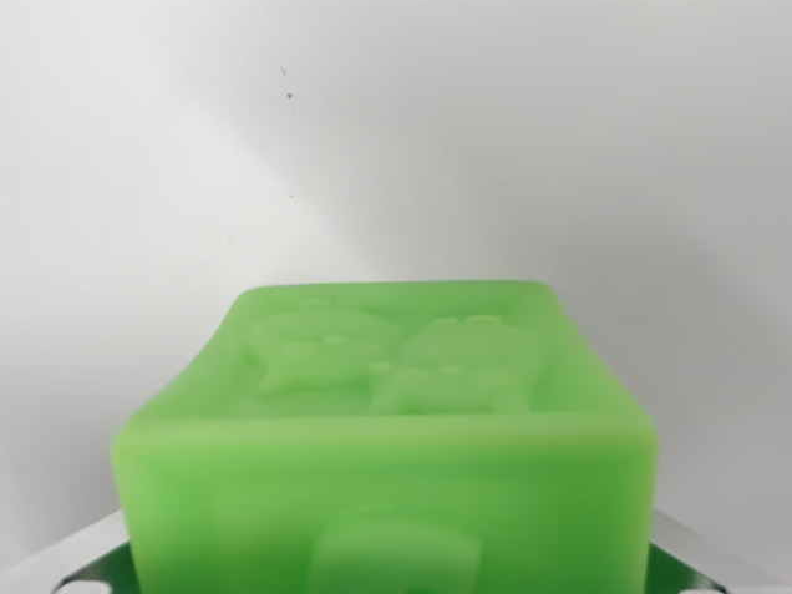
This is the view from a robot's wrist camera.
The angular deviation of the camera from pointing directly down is 17 degrees.
